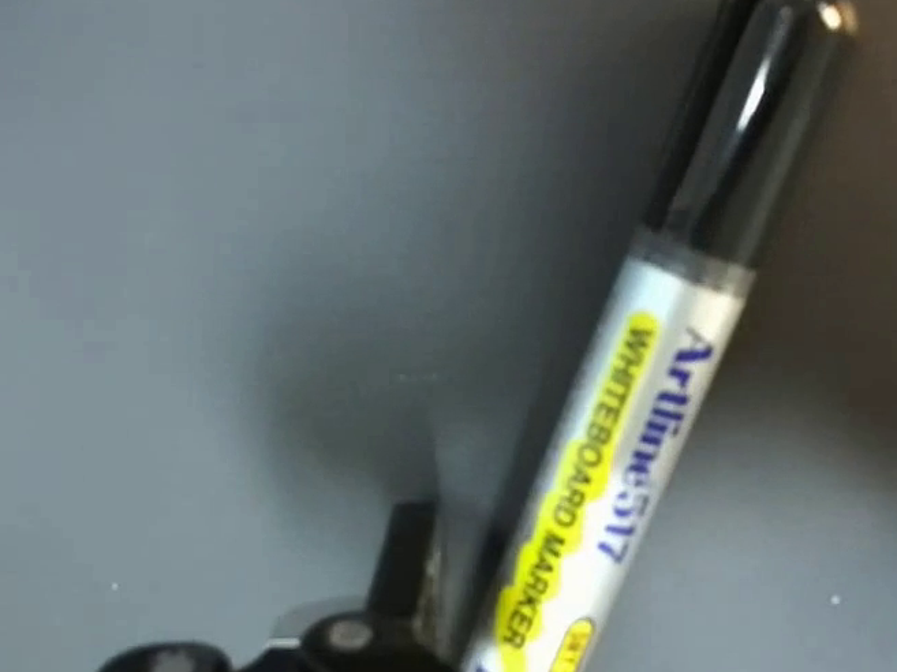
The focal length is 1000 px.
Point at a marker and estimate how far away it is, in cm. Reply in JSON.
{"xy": [656, 364], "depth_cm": 14.3}
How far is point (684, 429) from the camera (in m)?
0.149
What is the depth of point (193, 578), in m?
0.174
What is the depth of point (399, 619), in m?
0.125
